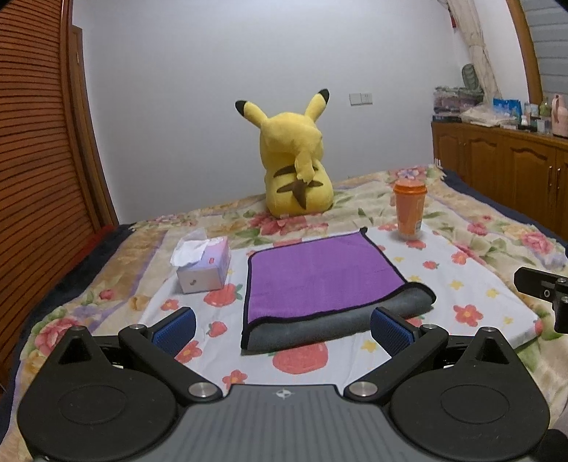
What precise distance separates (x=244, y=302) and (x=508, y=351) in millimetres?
450

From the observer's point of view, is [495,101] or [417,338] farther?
[495,101]

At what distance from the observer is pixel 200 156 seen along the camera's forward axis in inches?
69.91

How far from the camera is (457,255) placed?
0.497 m

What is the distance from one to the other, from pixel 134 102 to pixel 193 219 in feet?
4.035

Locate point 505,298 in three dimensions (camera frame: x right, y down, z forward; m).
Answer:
(0.379, 0.109, 0.337)

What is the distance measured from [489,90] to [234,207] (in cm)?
186.7

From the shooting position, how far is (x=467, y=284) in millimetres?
404

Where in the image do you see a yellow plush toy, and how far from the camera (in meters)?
[295,165], 0.836 meters

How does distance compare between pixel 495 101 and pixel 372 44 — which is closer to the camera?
pixel 495 101

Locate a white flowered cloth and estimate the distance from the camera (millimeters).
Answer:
[461, 286], 403 millimeters

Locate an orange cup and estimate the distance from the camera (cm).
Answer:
(409, 207), 56.9 cm

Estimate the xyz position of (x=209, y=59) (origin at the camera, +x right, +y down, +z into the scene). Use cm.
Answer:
(-50.4, -117.6, 153.3)

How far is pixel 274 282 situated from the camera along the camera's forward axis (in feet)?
1.707

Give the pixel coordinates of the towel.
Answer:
(323,275)

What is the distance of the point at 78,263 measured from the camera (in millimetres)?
670

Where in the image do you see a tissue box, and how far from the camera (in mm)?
[204,264], 519 mm

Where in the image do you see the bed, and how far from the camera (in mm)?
(501, 231), 583 mm

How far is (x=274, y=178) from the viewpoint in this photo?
2.956 ft

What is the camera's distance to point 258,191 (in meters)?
1.893

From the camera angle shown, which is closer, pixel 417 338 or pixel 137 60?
pixel 417 338

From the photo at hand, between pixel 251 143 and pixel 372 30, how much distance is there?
4.150 feet

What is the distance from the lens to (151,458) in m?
0.032
